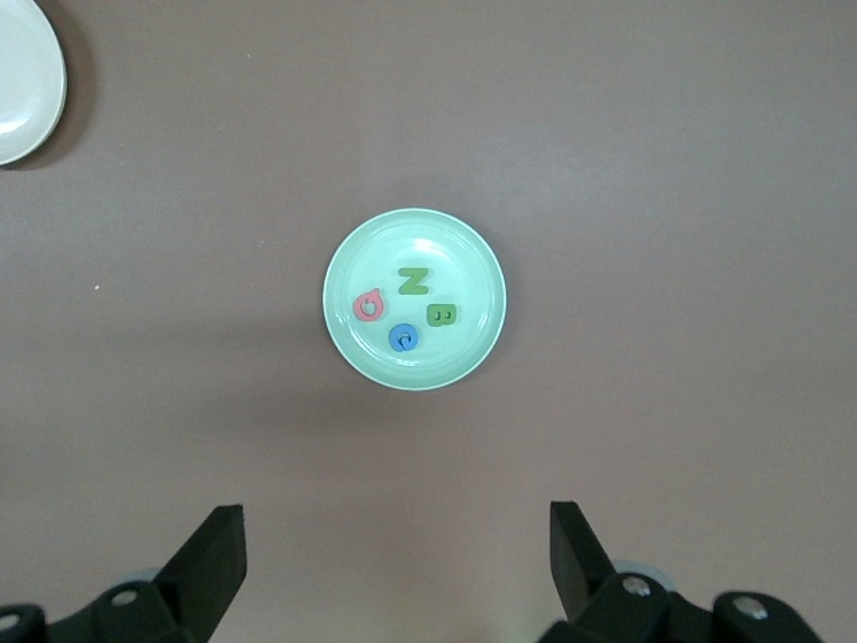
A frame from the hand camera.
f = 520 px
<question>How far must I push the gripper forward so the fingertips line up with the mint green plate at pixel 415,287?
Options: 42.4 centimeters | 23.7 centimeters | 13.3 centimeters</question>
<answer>42.4 centimeters</answer>
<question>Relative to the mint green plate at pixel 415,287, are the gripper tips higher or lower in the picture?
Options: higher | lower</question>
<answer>lower</answer>
